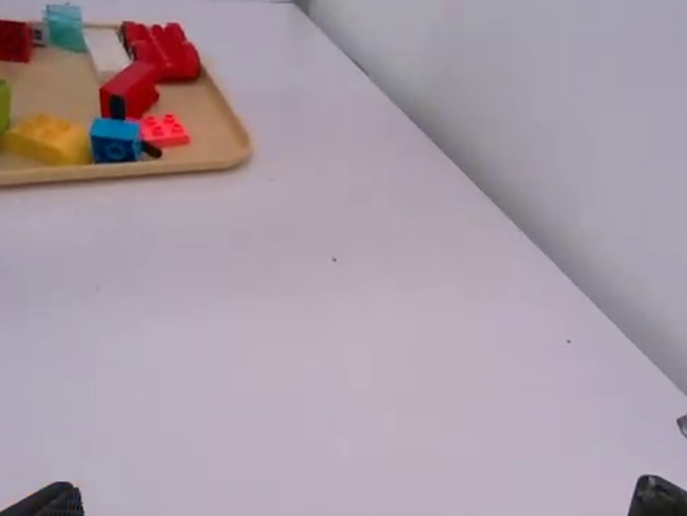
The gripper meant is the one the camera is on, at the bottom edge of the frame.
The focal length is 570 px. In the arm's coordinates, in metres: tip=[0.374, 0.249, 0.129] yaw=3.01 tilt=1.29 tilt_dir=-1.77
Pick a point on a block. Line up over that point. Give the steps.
Block: pixel (43, 138)
Where the gripper would land: below the image
Offset right in the image ≈ -0.198 m
Offset up in the image ≈ 0.332 m
Image right, in the arm's axes = (cos(yaw), sin(yaw)) = (cos(3.01), sin(3.01)) = (-0.991, 0.131)
Image up, in the arm's axes = (-sin(yaw), cos(yaw)) = (-0.131, -0.991)
Move = offset right × image right + offset up × image up = -0.198 × (-0.991, 0.131) + 0.332 × (-0.131, -0.991) = (0.153, -0.355) m
Target = tip + move = (0.374, 0.249) + (0.153, -0.355) = (0.527, -0.106) m
Length of the move = √(0.153² + (-0.355)²) = 0.387 m
Already lined up (within 0.02 m)? 0.387 ≥ 0.02, so no
